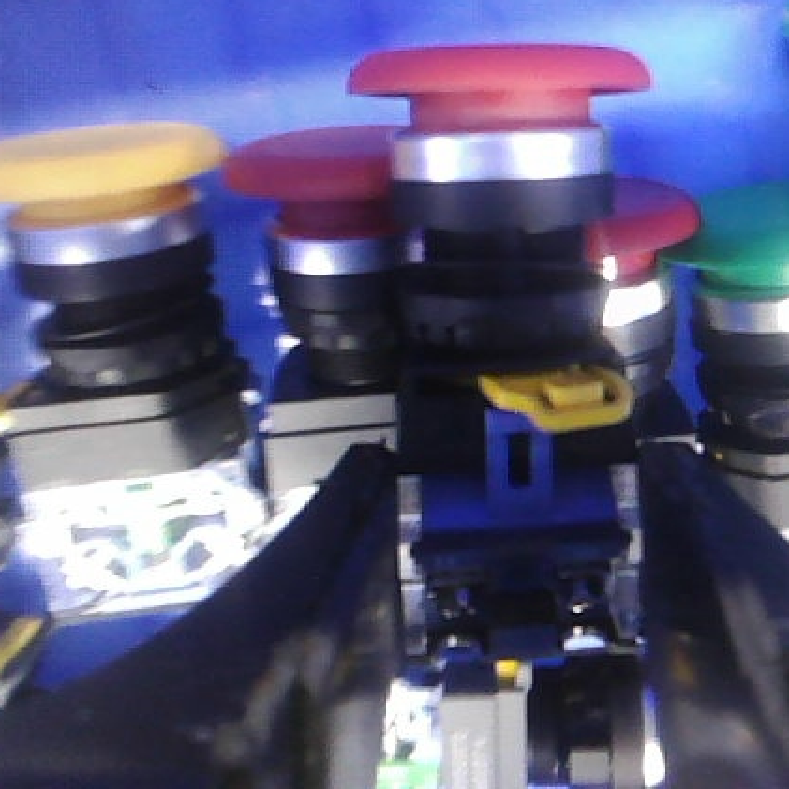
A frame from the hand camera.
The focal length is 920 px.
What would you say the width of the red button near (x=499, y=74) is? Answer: About 1.0 cm.
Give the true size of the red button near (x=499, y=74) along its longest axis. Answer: About 3.9 cm.
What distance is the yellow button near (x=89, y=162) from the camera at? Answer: About 12.7 cm.
